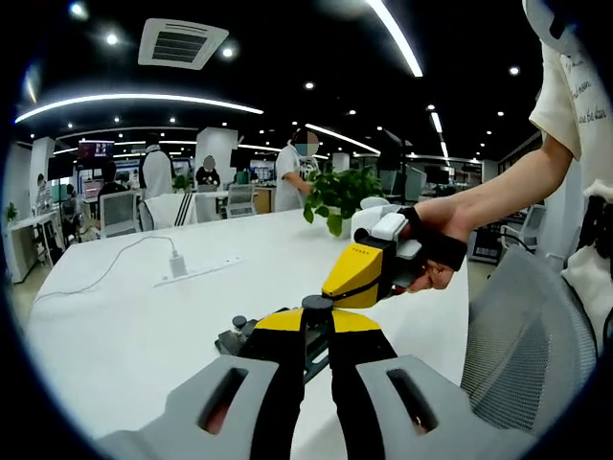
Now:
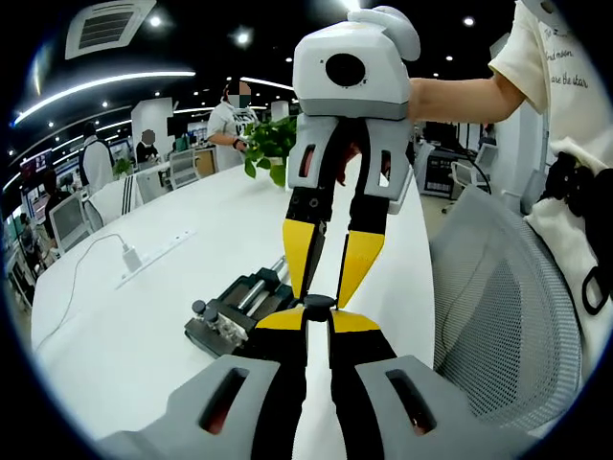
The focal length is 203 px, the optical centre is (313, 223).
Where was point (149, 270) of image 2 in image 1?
[194, 281]
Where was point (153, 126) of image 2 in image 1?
[217, 154]
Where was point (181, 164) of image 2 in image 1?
[239, 196]
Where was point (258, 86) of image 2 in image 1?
[321, 135]
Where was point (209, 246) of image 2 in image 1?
[257, 276]
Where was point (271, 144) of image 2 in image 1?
[331, 193]
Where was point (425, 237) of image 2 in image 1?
[467, 297]
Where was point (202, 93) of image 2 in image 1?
[267, 133]
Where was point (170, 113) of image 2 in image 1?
[235, 146]
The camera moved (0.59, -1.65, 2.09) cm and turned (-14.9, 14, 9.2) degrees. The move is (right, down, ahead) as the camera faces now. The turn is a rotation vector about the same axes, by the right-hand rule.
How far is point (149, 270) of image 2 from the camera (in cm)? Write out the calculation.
In image 1: (194, 281)
Lens distortion: too large to triangulate
Depth by eye ≈ 33.9 cm
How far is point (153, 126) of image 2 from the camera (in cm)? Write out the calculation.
In image 1: (217, 154)
Lens distortion: too large to triangulate
Depth by eye ≈ 347.8 cm
